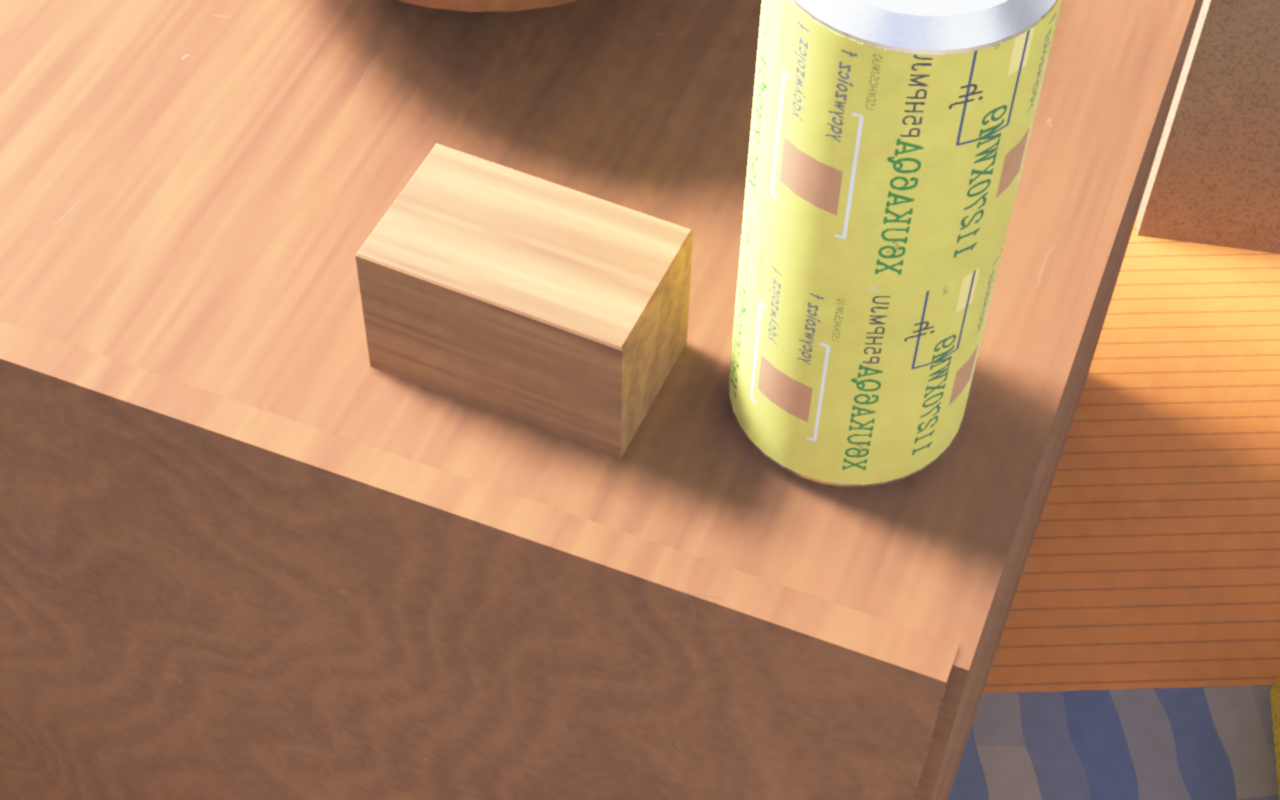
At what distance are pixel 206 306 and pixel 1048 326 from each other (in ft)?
0.65

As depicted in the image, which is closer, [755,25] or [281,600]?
[281,600]

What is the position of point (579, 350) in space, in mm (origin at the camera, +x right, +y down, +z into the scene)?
(-13, -10, 423)

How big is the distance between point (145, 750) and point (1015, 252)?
0.991 feet

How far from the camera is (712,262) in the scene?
484 mm

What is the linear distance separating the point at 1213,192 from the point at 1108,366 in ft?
0.32

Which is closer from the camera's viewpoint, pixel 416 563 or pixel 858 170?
pixel 858 170

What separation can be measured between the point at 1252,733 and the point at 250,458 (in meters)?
0.48

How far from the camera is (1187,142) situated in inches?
35.18

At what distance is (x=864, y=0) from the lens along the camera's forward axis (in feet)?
1.12

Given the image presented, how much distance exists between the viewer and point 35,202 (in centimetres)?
49.2

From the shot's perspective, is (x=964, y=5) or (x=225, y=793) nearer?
(x=964, y=5)

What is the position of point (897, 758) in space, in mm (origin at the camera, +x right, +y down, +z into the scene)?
(57, 79, 443)

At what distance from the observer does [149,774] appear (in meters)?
0.62

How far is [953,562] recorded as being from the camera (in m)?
0.43

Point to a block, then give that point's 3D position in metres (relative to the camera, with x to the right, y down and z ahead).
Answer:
[526, 298], at (-0.024, -0.021, 0.424)

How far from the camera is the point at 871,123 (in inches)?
13.96

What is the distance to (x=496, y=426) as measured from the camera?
452mm
